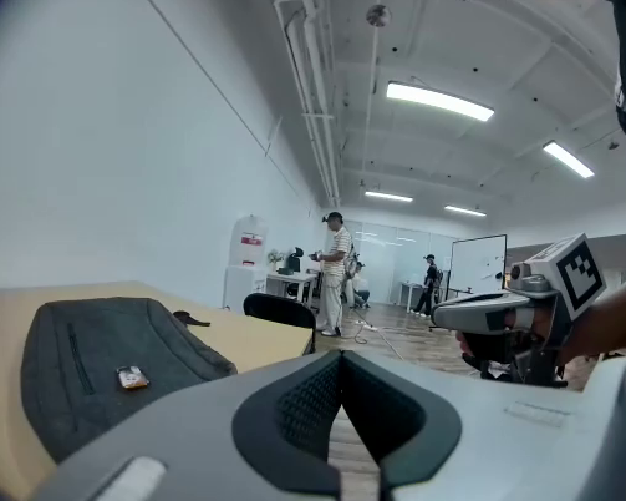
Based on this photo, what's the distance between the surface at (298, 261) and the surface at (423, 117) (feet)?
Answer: About 10.1 feet
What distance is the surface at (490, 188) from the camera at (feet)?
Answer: About 10.6 feet
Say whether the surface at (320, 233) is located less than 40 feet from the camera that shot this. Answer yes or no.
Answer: Yes
